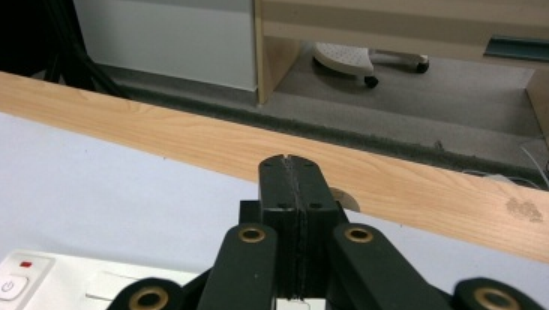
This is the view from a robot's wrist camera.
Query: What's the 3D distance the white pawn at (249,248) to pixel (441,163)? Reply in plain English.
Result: There isn't a white pawn in this view.
